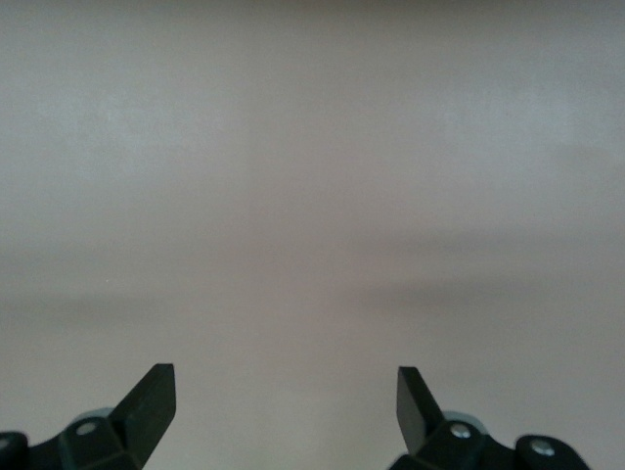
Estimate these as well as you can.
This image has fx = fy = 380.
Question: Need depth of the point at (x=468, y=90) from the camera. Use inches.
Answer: ~21.8 in

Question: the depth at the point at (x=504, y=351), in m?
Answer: ~0.626 m

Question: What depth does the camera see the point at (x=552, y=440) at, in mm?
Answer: ~97 mm

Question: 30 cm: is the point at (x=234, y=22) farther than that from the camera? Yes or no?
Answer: Yes

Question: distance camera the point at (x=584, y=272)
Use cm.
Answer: ~60.9 cm

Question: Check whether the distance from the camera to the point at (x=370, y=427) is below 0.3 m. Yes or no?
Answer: No

